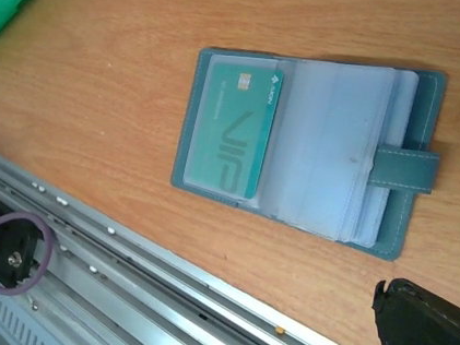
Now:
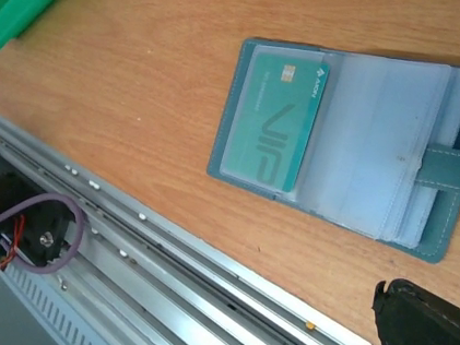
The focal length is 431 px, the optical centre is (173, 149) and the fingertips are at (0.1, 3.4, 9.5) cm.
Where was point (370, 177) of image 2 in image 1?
[326, 180]
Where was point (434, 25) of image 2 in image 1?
[378, 30]
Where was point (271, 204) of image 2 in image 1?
[235, 212]
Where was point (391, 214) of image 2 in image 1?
[347, 215]
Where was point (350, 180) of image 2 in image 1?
[307, 184]
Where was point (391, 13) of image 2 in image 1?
[338, 19]
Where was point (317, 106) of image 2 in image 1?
[273, 113]
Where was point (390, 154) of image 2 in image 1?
[343, 156]
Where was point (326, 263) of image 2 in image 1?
[290, 267]
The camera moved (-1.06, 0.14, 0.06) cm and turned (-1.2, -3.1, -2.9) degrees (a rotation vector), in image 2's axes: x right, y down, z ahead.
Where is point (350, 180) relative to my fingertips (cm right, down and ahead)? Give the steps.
Same point in image 1: (307, 184)
Lens distortion: small
Corrected for the turn = (307, 184) rotated by (1.2, 3.1, 2.9) degrees = (331, 183)
Shift in x = 331 - 350 = -19 px
Pixels from centre = 331 - 173 = 158 px
Depth = (focal length · move right - pixels from centre · move ahead) / shift = (431 · (-1.06) - 158 · 0.06) / (-19) = (-456.86 - 9.48) / (-19) = -466.34 / (-19) = 24.5 cm
Right of the camera = (x - centre x) · depth / focal length = (350 - 173) · 24.5 / 431 = 10.1 cm
Down from the camera = (y - centre y) · depth / focal length = (180 - 149) · 24.5 / 431 = 1.8 cm
Offset = (right, down, depth) - fingertips = (10.1, 1.8, 24.5) - (0.1, 3.4, 9.5) = (10.0, -1.6, 15.0) cm
Between the fingers? no
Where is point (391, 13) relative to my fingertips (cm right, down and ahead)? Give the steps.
Same point in image 1: (338, 19)
Lens distortion: small
Corrected for the turn = (338, 19) rotated by (1.2, 3.1, 2.9) degrees = (373, 15)
Shift in x = 373 - 391 = -18 px
Pixels from centre = 373 - 173 = 200 px
Depth = (focal length · move right - pixels from centre · move ahead) / shift = (431 · (-1.06) - 200 · 0.06) / (-18) = (-456.86 - 12) / (-18) = -468.86 / (-18) = 26.0 cm
Right of the camera = (x - centre x) · depth / focal length = (391 - 173) · 26.0 / 431 = 13.2 cm
Down from the camera = (y - centre y) · depth / focal length = (13 - 149) · 26.0 / 431 = -8.2 cm
Offset = (right, down, depth) - fingertips = (13.2, -8.2, 26.0) - (0.1, 3.4, 9.5) = (13.1, -11.6, 16.5) cm
Between the fingers? no
